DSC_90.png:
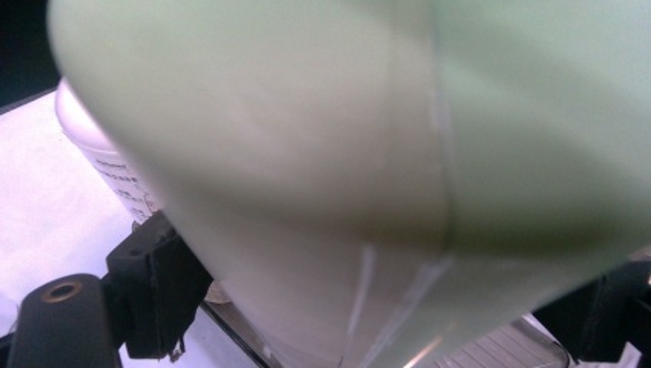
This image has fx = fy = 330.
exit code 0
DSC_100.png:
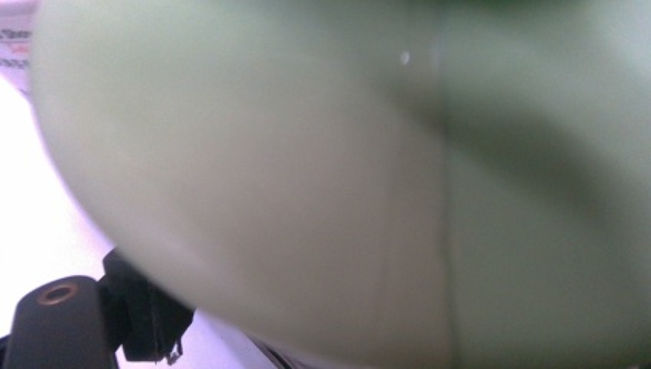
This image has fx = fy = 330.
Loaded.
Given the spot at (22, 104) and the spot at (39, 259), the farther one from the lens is the spot at (22, 104).
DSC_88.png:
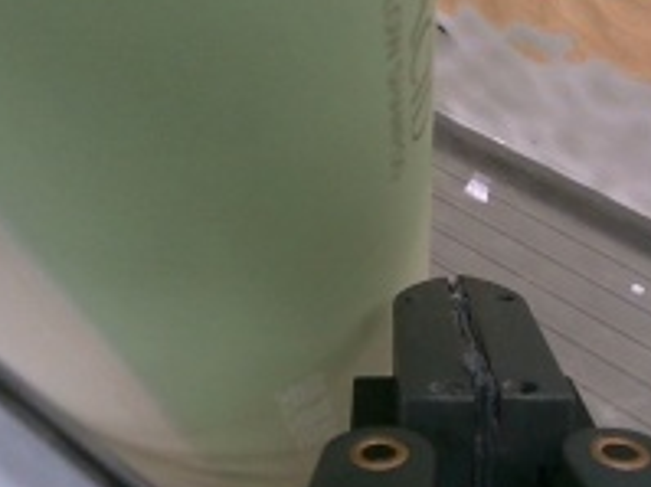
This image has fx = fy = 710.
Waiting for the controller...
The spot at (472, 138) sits 23cm from the camera.
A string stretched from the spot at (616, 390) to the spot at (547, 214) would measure 6cm.
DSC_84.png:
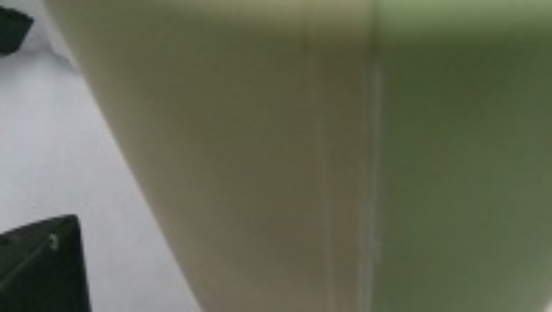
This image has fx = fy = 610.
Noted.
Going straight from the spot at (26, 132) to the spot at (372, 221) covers 25cm.
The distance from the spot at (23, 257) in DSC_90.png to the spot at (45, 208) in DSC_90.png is 4cm.
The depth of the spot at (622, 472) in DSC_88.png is 6cm.
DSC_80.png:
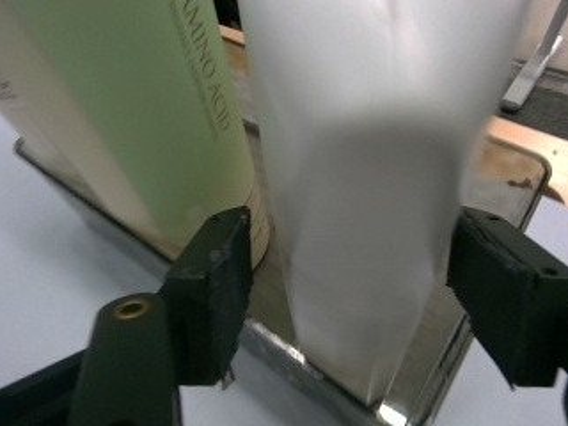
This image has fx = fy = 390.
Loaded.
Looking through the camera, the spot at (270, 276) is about 25cm away.
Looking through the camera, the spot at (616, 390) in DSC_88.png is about 18cm away.
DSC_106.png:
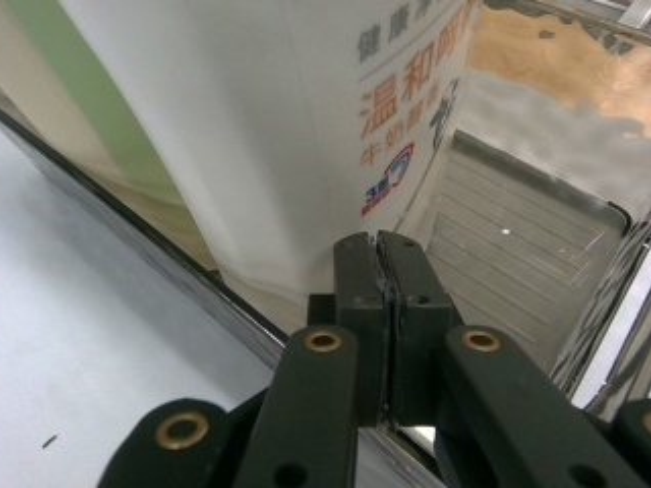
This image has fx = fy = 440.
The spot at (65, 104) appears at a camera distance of 11cm.
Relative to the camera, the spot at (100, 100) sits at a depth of 11cm.
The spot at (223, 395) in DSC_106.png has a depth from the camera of 17cm.
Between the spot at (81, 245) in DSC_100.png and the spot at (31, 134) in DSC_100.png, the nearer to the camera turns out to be the spot at (81, 245) in DSC_100.png.
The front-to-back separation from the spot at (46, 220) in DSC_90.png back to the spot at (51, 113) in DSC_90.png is 7cm.
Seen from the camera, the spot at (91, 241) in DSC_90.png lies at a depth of 26cm.
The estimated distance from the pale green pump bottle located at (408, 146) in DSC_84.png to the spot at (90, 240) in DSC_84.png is 21cm.
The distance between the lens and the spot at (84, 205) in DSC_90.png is 28cm.
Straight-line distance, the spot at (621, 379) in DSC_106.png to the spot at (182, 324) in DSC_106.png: 15cm.
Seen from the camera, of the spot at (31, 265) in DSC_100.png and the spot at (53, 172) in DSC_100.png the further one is the spot at (53, 172) in DSC_100.png.
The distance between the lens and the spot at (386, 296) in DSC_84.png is 8cm.
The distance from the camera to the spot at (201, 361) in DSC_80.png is 7cm.
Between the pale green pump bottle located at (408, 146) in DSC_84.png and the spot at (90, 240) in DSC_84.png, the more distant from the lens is the spot at (90, 240) in DSC_84.png.
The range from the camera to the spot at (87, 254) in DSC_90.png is 26cm.
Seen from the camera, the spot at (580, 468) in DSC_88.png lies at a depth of 6cm.
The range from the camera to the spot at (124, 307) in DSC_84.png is 22cm.
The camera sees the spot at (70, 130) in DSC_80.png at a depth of 15cm.
